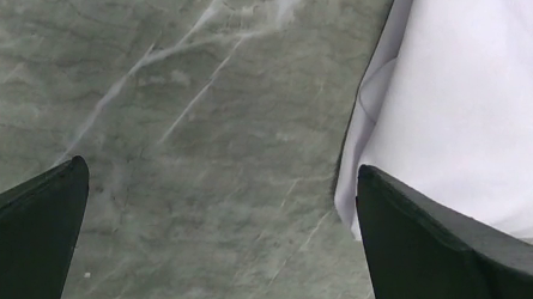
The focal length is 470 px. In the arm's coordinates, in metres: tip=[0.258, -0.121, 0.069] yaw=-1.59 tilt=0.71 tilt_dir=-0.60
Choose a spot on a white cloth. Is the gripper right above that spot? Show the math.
White cloth: at (476, 111)
Spot straight below the gripper: (167, 120)
Gap right in the image ≈ 0.140 m
Gap up in the image ≈ -0.001 m
Image right, in the arm's axes = (cos(yaw), sin(yaw)) = (cos(-1.59), sin(-1.59)) = (-0.019, -1.000)
Image up, in the arm's axes = (-sin(yaw), cos(yaw)) = (1.000, -0.019)
Move = gap right * image right + gap up * image up = 0.140 * (-0.019, -1.000) + (-0.001) * (1.000, -0.019) = (-0.004, -0.140) m
New position = tip + move = (0.258, -0.121) + (-0.004, -0.140) = (0.254, -0.261) m
Length of the move = sqrt((-0.004)^2 + (-0.140)^2) = 0.140 m
Lined up (within 0.02 m)? 0.140 >= 0.02, so no
